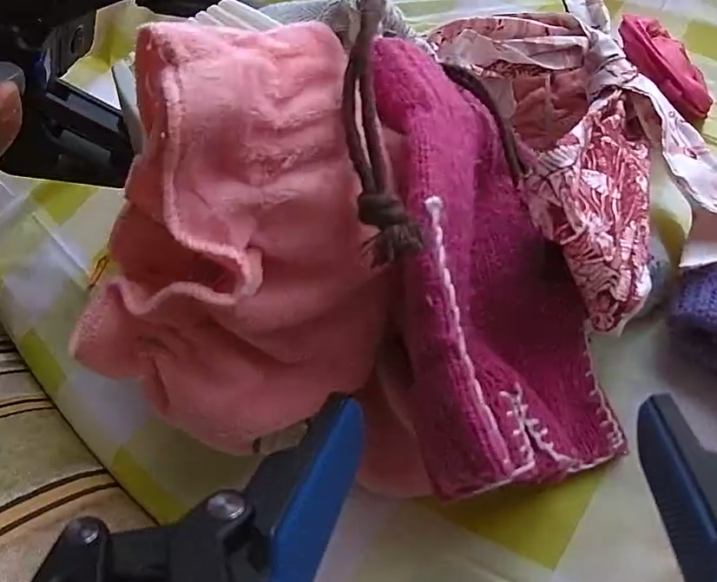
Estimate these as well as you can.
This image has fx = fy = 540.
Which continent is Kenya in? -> Kenya is in Africa.
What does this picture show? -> It shows a pile of mostly pink cloth and knitted items on a checked cover, with the blue-tipped jaws of a gripper in front.
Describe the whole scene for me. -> Several soft items are bunched together on a white and yellow-green checked cover, including a light pink plush piece, a magenta knit with pale stitching and a dark cord, and a red and white patterned cloth. Blue-tipped gripper jaws are at the bottom of the view, and other black equipment is at the top left. A striped fabric shows at the lower left, and a bit of purple knit is at the right edge.
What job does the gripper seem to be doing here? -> It seems to be reaching in to pick up a soft fabric item.
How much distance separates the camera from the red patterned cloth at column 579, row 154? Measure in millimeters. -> 149 millimetres, roughly.
